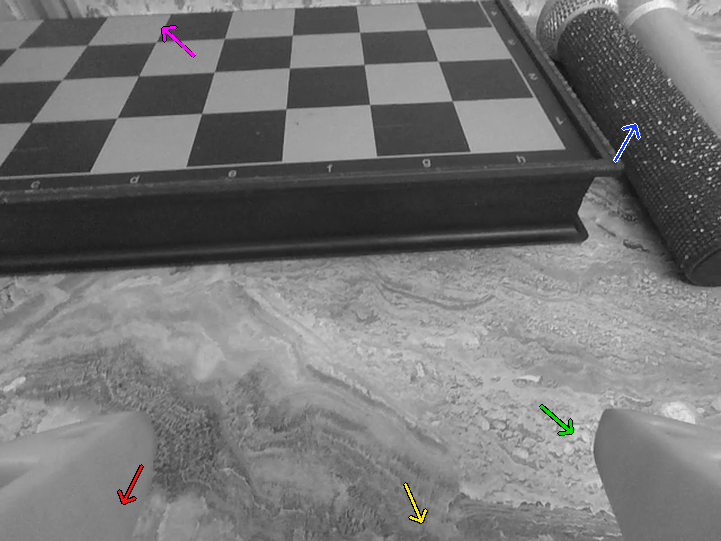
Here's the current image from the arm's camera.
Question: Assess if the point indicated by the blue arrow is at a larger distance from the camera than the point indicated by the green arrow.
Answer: Yes.

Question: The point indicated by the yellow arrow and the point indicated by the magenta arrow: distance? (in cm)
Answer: About 29.8 cm.

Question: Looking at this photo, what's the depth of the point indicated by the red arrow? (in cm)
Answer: About 8.4 cm.

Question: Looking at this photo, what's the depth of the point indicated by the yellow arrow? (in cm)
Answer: About 13.9 cm.

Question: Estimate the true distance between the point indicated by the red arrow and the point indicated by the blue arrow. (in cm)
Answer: About 25.5 cm.

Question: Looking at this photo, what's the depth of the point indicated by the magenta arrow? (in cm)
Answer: About 26.9 cm.

